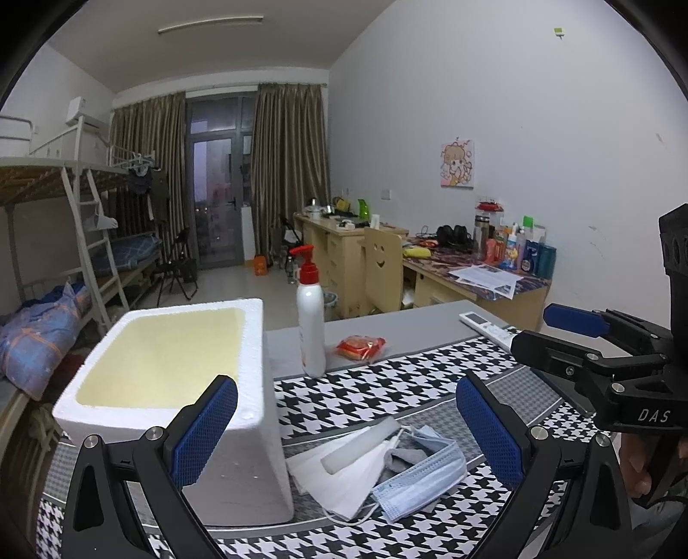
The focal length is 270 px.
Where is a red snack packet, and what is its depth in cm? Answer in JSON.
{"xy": [360, 347], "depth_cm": 45.0}
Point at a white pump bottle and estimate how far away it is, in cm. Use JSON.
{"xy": [310, 314], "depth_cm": 36.2}
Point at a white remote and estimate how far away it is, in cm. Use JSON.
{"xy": [483, 323], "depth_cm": 53.7}
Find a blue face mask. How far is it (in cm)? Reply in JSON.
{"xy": [423, 482], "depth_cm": 20.1}
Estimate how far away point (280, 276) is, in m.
3.232
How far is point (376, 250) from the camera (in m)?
1.291
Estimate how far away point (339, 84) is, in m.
2.702
